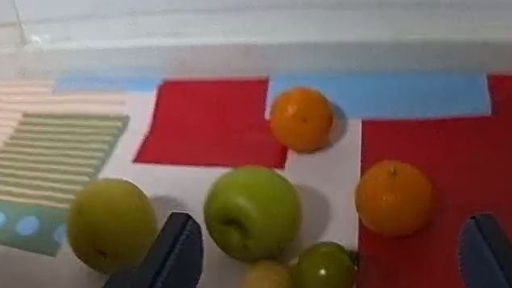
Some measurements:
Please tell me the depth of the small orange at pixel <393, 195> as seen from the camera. 24.5cm
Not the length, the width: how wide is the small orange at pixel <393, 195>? 4.1cm
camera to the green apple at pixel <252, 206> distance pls 22.6cm
